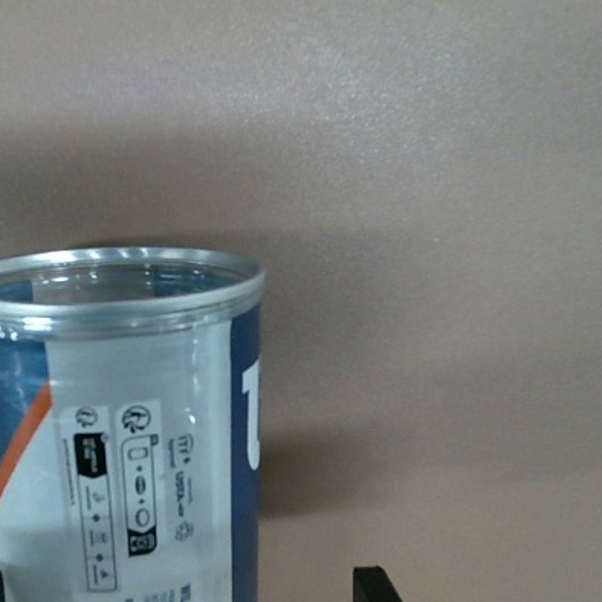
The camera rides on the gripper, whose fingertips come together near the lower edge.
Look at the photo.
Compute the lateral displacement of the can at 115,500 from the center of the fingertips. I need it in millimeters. Should be 12 millimeters left.
